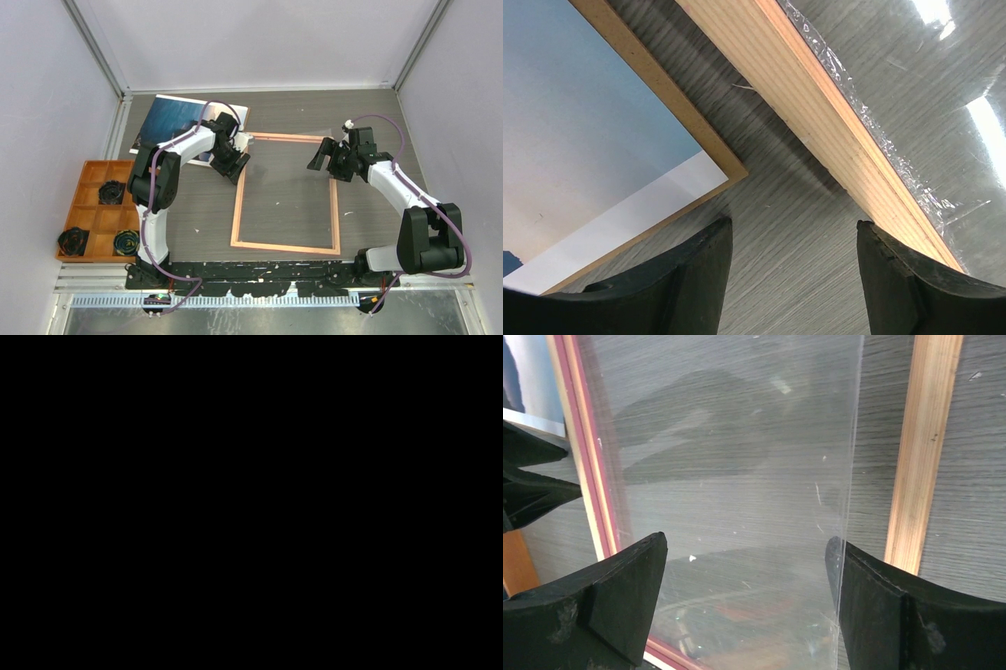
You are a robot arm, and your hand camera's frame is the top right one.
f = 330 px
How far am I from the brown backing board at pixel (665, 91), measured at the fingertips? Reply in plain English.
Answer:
The brown backing board at pixel (665, 91) lies roughly 0.076 m from the fingertips.
